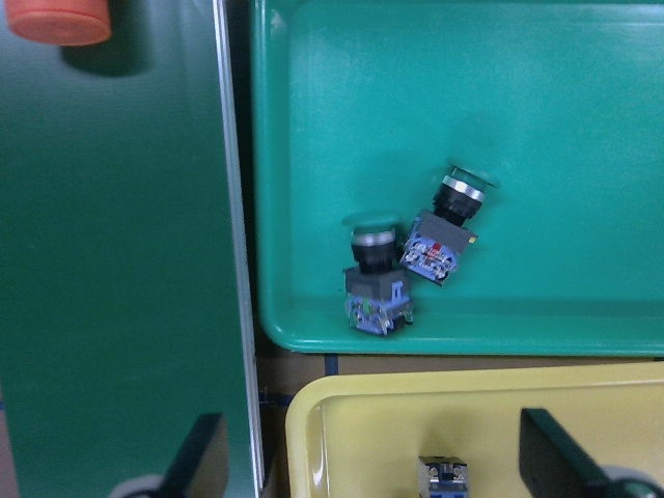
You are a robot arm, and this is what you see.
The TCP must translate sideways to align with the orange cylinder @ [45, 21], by 5.8 inches left.
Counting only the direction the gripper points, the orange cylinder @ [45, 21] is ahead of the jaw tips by 3.2 inches.
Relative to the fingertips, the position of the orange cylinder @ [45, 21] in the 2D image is higher.
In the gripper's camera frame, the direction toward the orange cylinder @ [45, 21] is up.
